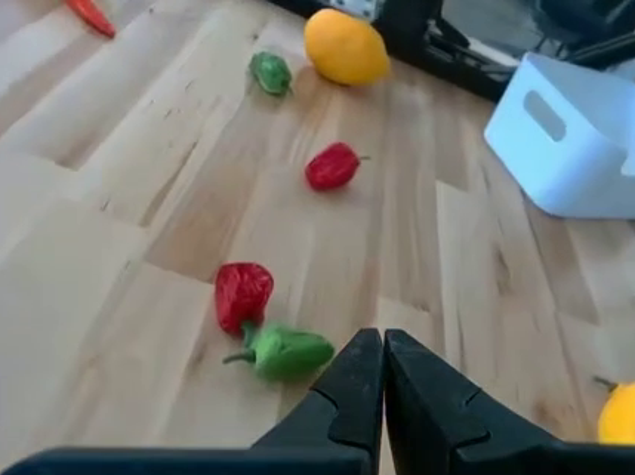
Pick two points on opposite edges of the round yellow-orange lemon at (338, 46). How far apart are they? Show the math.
True size ≈ 7.9 cm
Opposite edges: (304, 33), (389, 66)
Size in the image = √((389 − 304)² + (66 − 33)²) = 91 px
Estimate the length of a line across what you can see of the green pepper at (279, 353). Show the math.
True size ≈ 2.3 cm
Opposite edges: (273, 379), (286, 327)
Size in the image = √((286 − 273)² + (379 − 327)²) = 54 px
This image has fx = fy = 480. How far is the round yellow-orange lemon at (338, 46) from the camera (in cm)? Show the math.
Depth = focal length × true size ÷ size in the image = 480 × 7.9 ÷ 91 = 41.7 cm
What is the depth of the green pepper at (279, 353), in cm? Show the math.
Depth = focal length × true size ÷ size in the image = 480 × 2.3 ÷ 54 = 20.4 cm
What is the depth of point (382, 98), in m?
0.449
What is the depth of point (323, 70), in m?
0.419
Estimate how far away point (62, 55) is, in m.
0.315
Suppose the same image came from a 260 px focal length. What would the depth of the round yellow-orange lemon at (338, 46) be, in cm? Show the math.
Depth = focal length × true size ÷ size in the image = 260 × 7.9 ÷ 91 = 22.6 cm
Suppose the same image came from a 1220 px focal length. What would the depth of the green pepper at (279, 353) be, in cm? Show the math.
Depth = focal length × true size ÷ size in the image = 1220 × 2.3 ÷ 54 = 52.0 cm
